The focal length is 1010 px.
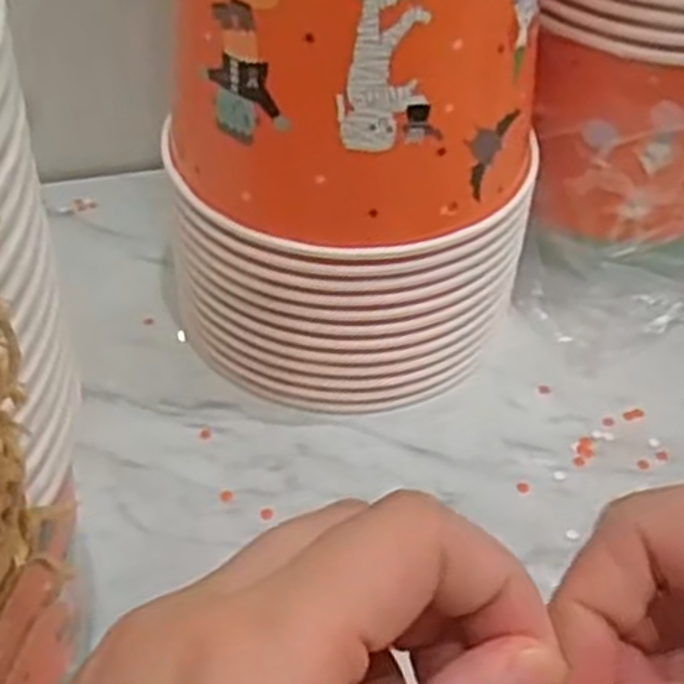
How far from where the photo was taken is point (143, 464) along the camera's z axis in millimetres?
434

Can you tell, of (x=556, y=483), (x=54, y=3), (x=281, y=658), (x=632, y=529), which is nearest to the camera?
(x=281, y=658)

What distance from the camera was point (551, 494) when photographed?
430mm

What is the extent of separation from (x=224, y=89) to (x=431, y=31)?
0.263 ft

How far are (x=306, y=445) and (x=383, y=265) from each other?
8.9 centimetres

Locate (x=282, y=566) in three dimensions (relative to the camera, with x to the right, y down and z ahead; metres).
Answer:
(-0.010, 0.038, 0.172)

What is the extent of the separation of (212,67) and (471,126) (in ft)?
0.325

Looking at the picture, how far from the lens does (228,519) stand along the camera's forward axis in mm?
418

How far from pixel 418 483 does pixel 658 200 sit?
176 millimetres

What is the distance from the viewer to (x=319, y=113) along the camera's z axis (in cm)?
36.7

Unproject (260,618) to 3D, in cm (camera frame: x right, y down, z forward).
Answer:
(-1.3, 4.4, 16.1)

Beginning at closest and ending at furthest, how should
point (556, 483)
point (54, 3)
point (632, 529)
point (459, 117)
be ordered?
1. point (632, 529)
2. point (459, 117)
3. point (556, 483)
4. point (54, 3)

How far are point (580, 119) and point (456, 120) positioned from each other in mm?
111

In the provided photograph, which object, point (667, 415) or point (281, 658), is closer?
point (281, 658)

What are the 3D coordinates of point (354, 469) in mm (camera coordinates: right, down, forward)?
(5, 55, 432)

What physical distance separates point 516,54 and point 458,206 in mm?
60

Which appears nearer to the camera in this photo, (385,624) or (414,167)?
(385,624)

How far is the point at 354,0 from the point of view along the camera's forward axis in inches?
13.43

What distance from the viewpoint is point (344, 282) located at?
1.376 feet

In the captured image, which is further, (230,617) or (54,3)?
(54,3)

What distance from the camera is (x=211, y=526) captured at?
0.415 m

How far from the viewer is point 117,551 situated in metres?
0.403

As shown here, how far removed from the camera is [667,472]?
1.452ft
